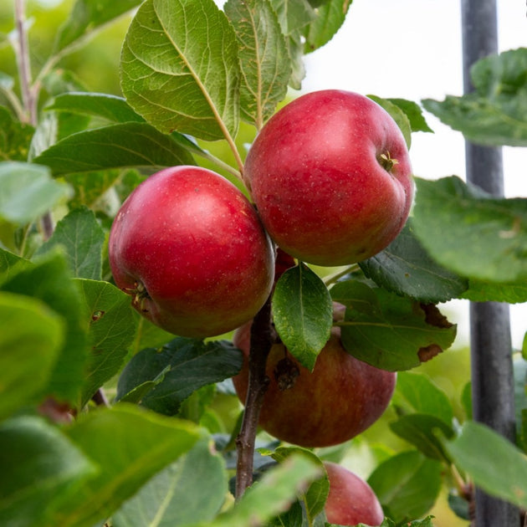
What is the direct line distance between the ripe red apple at pixel <331, 178> and the green leaf at pixel <114, 150>? In cm, please. Leave out the unit. -> 11.6
How wide does the ripe red apple at pixel <331, 178> measure? In cm, please. Leave out the unit. -> 7.2
What's the camera's distance to the green leaf at pixel <114, 150>? In cm, please. Leave out the unit. -> 51.4
How far does the camera sit from the ripe red apple at pixel <331, 178>? In cm, please. Leave out the unit. -> 45.2
